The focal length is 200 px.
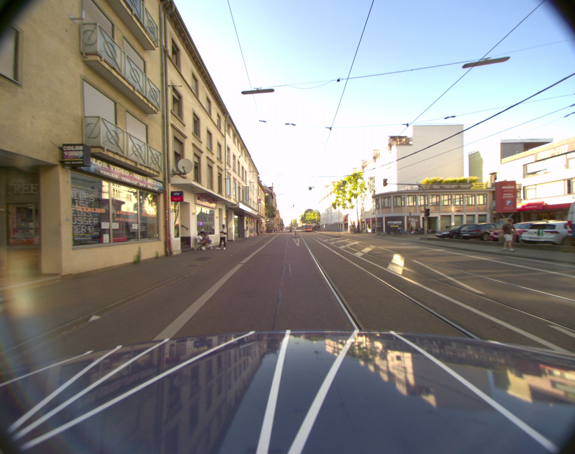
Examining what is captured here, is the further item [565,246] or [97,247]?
[565,246]

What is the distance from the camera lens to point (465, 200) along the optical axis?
1181 inches

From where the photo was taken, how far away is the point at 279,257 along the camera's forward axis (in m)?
11.3

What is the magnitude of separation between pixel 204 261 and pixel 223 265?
1399mm

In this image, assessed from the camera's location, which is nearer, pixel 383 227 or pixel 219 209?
pixel 219 209

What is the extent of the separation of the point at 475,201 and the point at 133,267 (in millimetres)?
40765

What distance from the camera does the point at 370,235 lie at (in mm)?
20648

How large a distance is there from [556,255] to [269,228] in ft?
215

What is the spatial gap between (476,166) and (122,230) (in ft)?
157

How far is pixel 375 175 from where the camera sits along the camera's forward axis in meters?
43.6

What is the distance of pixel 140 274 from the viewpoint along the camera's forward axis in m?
7.10

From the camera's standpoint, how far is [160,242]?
999cm

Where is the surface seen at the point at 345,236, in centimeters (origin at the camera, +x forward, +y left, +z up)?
(2013, -565, -73)

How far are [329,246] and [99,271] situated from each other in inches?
419

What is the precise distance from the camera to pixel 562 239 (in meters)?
10.1

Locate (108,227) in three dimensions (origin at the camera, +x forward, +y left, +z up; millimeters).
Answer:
(7137, 6369, 57)

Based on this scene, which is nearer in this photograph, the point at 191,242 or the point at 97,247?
the point at 97,247

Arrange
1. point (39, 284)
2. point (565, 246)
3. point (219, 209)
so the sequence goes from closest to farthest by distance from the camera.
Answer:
1. point (39, 284)
2. point (565, 246)
3. point (219, 209)

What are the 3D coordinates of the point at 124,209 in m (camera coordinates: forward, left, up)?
(8.31, 6.77, 0.82)

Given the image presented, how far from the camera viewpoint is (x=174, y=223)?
36.7 ft

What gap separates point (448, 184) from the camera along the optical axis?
2981 centimetres

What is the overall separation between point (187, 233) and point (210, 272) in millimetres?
6078

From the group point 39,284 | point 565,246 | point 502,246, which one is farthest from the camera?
point 502,246
